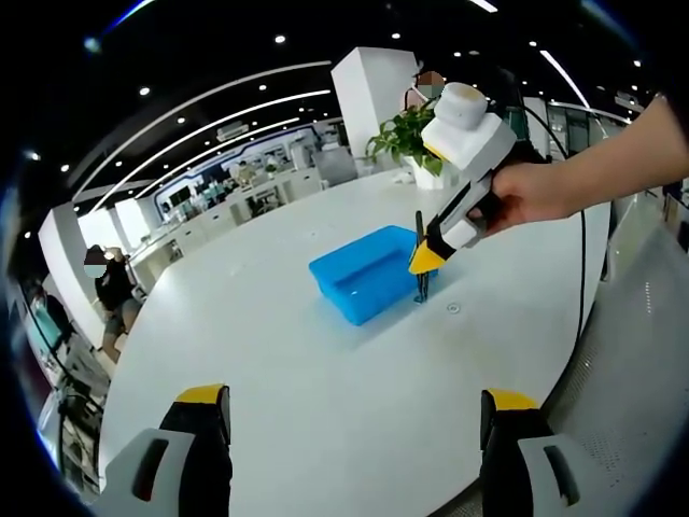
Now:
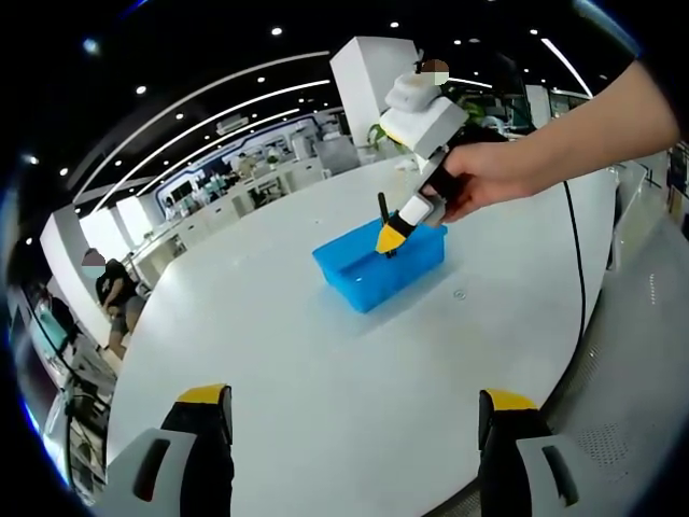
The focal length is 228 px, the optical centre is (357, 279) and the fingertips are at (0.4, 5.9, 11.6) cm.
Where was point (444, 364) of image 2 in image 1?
[438, 375]
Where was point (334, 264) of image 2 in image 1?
[330, 277]
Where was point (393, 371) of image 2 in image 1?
[387, 381]
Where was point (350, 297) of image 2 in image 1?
[345, 310]
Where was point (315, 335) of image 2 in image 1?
[311, 345]
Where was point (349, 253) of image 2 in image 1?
[345, 266]
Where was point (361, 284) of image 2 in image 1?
[356, 298]
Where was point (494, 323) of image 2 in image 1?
[488, 336]
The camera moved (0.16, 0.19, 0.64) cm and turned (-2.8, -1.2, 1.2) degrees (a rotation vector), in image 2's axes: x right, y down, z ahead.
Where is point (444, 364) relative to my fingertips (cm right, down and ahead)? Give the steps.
In image 1: (438, 375)
Lens distortion: too large to triangulate
Estimated depth ≈ 20.4 cm
Right of the camera ≈ 8.6 cm
Down from the camera ≈ 8.5 cm
Offset = (right, down, depth) − fingertips = (8.6, 8.5, 20.4) − (0.4, 5.9, 11.6) = (8.2, 2.6, 8.8) cm
If I closed now, would that point be between the fingertips? no
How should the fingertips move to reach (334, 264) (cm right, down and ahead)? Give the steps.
In image 1: (330, 277)
Lens distortion: small
With the camera's turn undone = (330, 277) rotated by (2.8, 1.2, -1.2) degrees = (335, 266)
Shift in y = 266 − 264 = 2 px, too small to triangulate
Estimated depth ≈ 35.8 cm
Right of the camera = (x − centre x) × depth / focal length = (334 − 357) × 35.8 / 228 = -3.6 cm
Down from the camera = (y − centre y) × depth / focal length = (264 − 279) × 35.8 / 228 = -2.4 cm
Offset = (right, down, depth) − fingertips = (-3.6, -2.4, 35.8) − (0.4, 5.9, 11.6) = (-4.0, -8.3, 24.2) cm
If I closed now, would that point be between the fingertips? no
